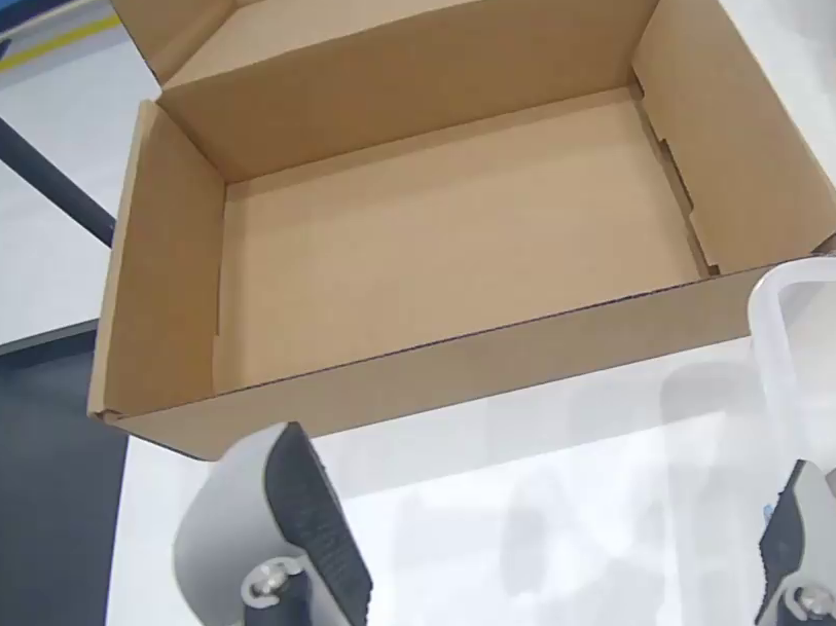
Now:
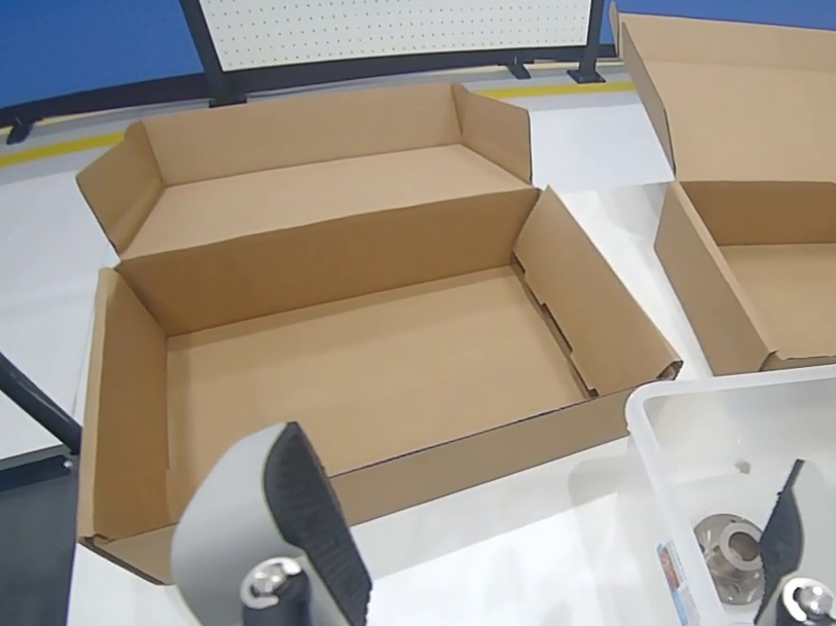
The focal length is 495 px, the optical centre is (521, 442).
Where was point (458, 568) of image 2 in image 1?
[507, 483]
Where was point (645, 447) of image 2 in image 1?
[768, 356]
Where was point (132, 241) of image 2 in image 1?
[179, 68]
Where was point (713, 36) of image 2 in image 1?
out of view
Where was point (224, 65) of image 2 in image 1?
out of view
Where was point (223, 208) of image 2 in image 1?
[284, 23]
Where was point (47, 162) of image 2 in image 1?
hidden
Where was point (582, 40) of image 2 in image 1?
out of view
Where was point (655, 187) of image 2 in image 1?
out of view
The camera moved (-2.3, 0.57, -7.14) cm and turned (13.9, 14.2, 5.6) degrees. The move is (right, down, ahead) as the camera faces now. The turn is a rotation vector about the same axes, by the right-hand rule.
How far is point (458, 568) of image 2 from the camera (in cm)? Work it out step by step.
In image 1: (507, 483)
Lens distortion: small
With the camera's turn undone = (507, 483) rotated by (-13.9, -14.2, -5.6) degrees = (387, 621)
Shift in x = 387 - 458 = -71 px
Pixels from centre = 387 - 521 = -134 px
Depth = (focal length * move right - pixels from centre * move ahead) / shift = (495 * (-2.3) - (-134) * (-7.14)) / (-71) = (-1138.5 - 956.76) / (-71) = -2095.26 / (-71) = 29.5 cm
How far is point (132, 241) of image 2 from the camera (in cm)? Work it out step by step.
In image 1: (179, 68)
Lens distortion: too large to triangulate
Estimated depth ≈ 35.5 cm
